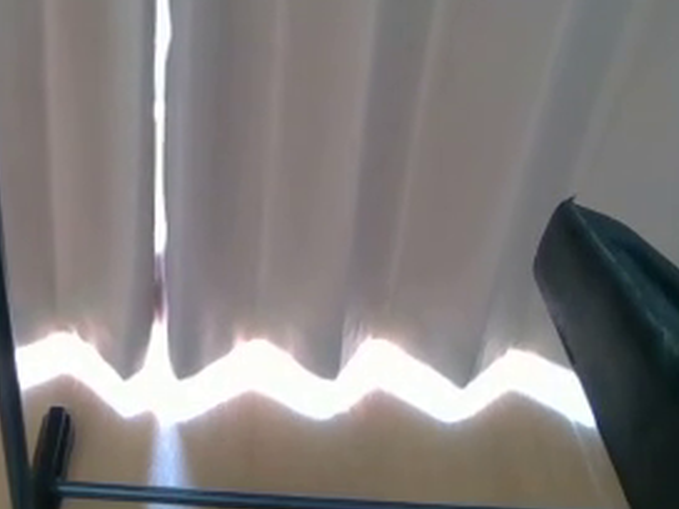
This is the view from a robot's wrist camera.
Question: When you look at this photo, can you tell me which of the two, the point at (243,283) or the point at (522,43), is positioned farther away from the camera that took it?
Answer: The point at (243,283).

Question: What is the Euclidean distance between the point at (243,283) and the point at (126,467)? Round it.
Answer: 26 centimetres.

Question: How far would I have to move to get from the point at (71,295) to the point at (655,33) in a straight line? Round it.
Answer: 70 centimetres.

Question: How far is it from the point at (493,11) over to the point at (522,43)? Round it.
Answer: 4 centimetres.

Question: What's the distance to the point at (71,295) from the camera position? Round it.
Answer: 98 centimetres.

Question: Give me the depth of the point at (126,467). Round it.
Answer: 90 centimetres.

